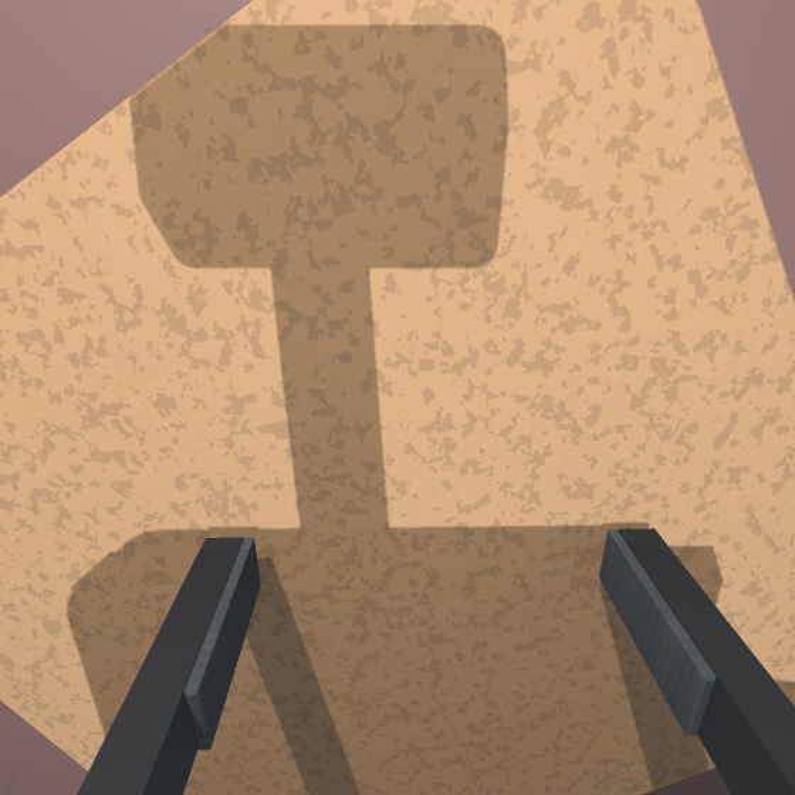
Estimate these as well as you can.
Tell me the along-axis distance from the gripper's tips to the box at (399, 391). -> About 0.2 in
In the image from the wrist camera, what shift lines the gripper up on the box? -> Left 0.3 in, then up 1.6 in
Which way is the point at (16, 523) from the gripper, left or right? -> Left
